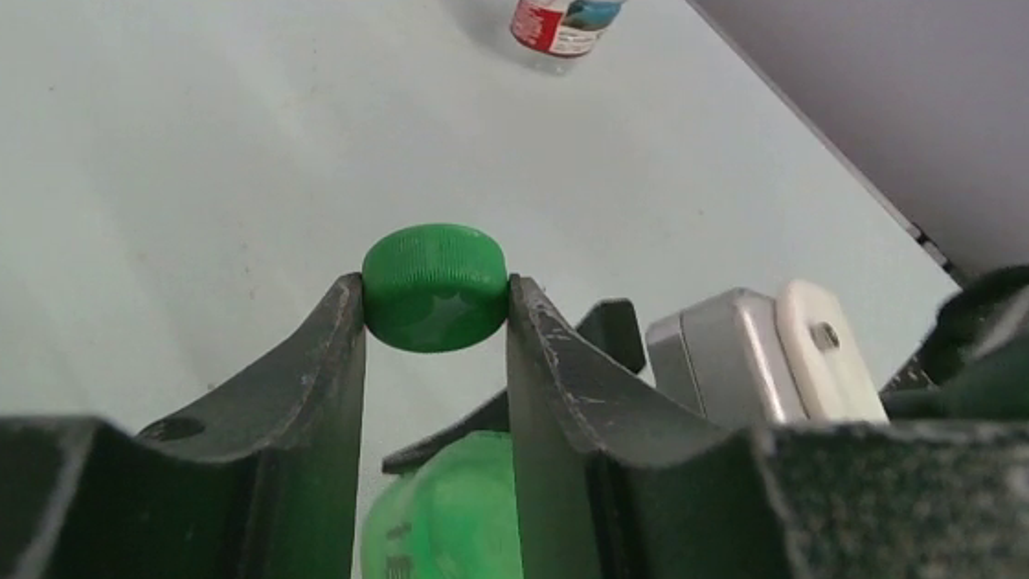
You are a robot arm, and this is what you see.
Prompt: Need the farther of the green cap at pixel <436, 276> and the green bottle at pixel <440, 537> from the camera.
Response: the green bottle

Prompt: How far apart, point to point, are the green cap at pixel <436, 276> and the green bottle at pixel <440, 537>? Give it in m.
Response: about 0.070m

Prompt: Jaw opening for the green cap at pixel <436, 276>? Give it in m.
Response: about 0.028m

